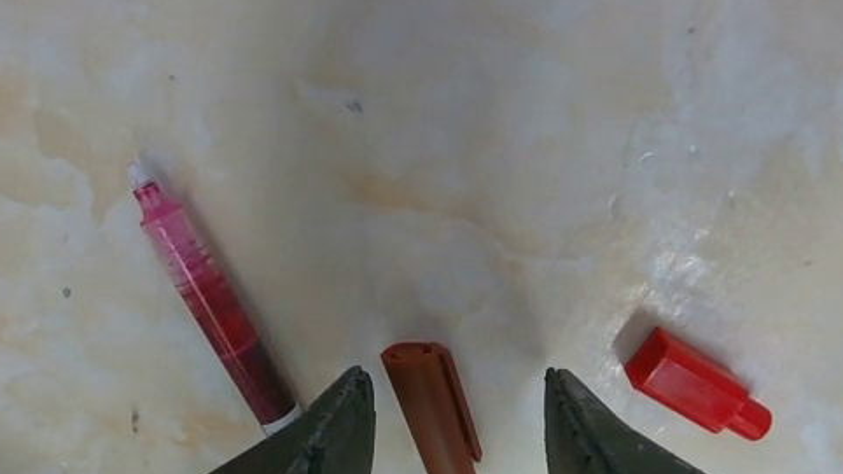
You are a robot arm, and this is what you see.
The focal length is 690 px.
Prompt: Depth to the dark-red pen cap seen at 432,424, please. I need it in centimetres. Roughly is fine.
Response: roughly 15 centimetres

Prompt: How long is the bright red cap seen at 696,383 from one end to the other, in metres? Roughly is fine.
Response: roughly 0.04 metres

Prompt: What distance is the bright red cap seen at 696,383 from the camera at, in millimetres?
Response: roughly 149 millimetres

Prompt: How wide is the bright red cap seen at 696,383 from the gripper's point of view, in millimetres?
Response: roughly 14 millimetres

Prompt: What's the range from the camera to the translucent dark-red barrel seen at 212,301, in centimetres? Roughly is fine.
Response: roughly 14 centimetres

